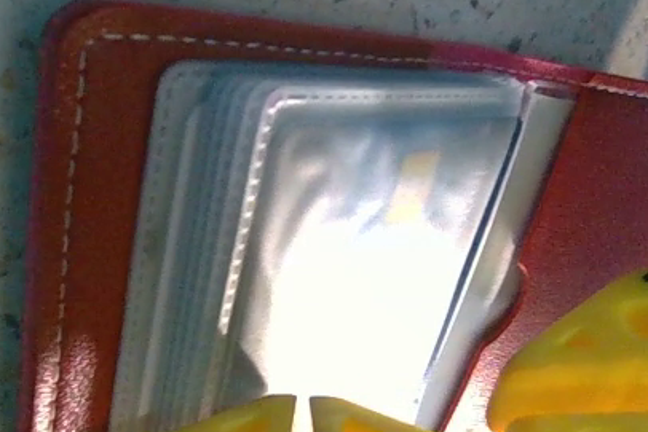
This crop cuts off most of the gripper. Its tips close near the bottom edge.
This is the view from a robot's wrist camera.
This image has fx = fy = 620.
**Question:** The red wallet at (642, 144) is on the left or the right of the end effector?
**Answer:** Right

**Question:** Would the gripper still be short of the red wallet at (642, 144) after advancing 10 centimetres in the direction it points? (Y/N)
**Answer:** N

